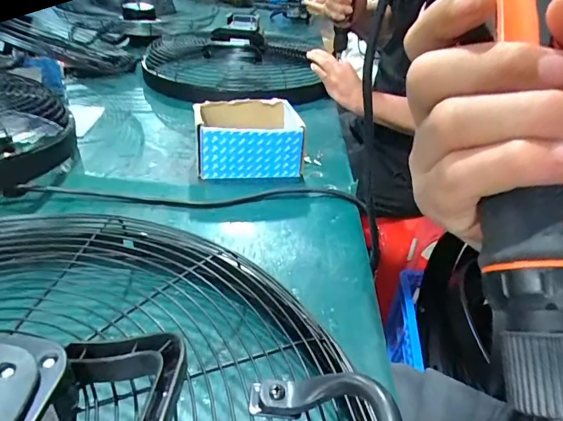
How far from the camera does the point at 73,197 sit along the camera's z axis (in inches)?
18.03

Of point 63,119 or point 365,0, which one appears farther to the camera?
point 365,0

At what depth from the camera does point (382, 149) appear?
85.1cm

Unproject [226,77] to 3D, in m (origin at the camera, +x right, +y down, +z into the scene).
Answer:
(-0.105, -0.255, 0.787)

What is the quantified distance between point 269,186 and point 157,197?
0.13 meters

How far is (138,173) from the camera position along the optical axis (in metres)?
0.52

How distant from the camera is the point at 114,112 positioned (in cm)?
72.6

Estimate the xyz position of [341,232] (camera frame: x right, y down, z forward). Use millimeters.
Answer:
(66, 24, 453)

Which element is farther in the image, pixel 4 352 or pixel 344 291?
pixel 344 291

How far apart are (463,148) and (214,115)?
494 mm

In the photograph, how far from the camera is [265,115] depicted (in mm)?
623

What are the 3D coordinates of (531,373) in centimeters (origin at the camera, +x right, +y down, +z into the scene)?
(8.4, 5.5, 13.8)

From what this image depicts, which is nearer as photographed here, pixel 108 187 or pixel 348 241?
pixel 348 241

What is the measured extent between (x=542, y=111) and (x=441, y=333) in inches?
32.49

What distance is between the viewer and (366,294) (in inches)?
14.79

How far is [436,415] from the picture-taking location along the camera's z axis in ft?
1.44

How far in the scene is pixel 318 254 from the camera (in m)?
0.42

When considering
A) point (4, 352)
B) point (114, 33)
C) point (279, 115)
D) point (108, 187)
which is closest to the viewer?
point (4, 352)

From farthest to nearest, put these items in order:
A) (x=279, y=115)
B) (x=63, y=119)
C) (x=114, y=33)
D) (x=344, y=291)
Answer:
(x=114, y=33) → (x=279, y=115) → (x=63, y=119) → (x=344, y=291)

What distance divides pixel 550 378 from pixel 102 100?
788 millimetres

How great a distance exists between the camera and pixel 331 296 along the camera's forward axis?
0.37 meters

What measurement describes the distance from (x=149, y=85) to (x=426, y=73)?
2.586ft

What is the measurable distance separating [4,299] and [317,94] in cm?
65.1
